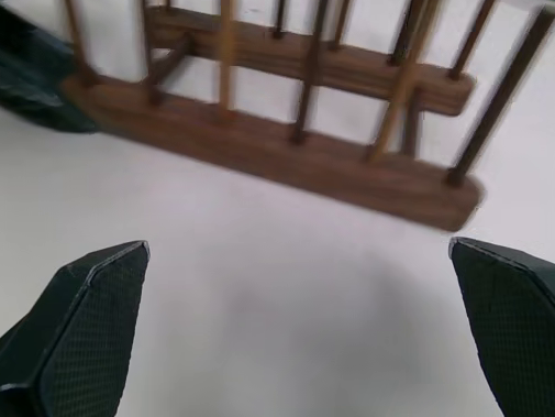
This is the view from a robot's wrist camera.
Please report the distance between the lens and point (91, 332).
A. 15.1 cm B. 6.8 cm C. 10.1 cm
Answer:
B. 6.8 cm
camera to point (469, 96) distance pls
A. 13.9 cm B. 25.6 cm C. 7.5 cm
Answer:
B. 25.6 cm
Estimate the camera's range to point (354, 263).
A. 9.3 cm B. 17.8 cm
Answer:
B. 17.8 cm
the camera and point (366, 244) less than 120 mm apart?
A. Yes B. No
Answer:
B. No
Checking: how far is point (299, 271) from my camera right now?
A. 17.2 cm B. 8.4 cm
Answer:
A. 17.2 cm
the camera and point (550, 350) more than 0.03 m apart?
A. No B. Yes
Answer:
B. Yes
